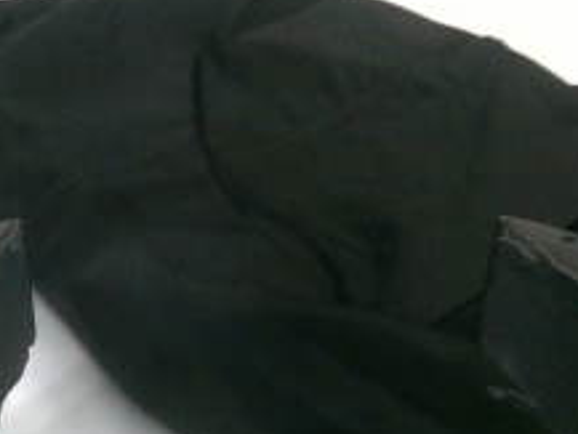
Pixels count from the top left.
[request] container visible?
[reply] No.
[request] Is there a dark cloth in this image?
[reply] Yes.
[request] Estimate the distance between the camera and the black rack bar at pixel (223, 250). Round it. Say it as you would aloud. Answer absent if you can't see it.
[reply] absent
